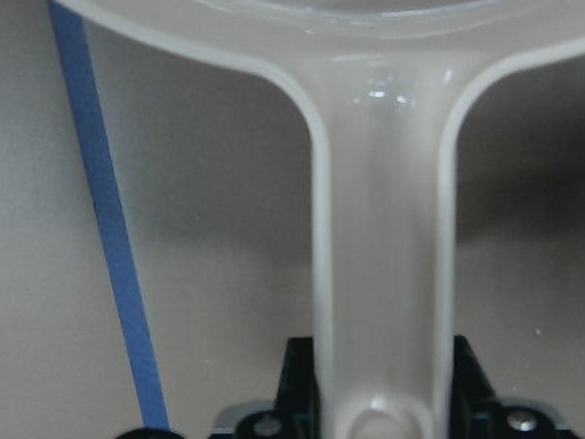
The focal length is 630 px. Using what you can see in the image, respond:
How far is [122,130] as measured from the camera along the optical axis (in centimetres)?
20.5

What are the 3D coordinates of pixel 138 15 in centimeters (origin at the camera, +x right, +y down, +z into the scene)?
(-3.8, -5.1, 16.1)

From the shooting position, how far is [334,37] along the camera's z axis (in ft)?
0.577

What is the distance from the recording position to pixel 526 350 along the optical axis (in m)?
0.214

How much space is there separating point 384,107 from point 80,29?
0.342ft

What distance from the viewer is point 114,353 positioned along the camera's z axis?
0.231 metres

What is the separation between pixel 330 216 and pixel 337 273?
14mm

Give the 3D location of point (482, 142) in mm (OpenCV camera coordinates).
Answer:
(59, -24, 193)

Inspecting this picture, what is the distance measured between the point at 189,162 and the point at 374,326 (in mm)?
87

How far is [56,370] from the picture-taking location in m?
0.236

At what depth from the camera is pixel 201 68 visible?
0.196m

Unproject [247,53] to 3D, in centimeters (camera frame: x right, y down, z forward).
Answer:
(-1.0, -3.9, 14.7)

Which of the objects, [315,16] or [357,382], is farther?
[315,16]

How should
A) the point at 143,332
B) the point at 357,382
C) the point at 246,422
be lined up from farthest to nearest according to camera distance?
the point at 143,332
the point at 357,382
the point at 246,422

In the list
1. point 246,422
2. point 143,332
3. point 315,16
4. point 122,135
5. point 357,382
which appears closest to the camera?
point 246,422

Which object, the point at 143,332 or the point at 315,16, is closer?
the point at 315,16

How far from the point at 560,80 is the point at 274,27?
86 mm

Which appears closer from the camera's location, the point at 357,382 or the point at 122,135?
the point at 357,382

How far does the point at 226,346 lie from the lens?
0.225m

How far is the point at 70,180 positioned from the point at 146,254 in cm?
3.4

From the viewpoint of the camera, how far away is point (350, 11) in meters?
0.185

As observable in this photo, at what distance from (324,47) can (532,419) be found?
10.0cm

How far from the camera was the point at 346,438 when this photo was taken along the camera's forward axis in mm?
150
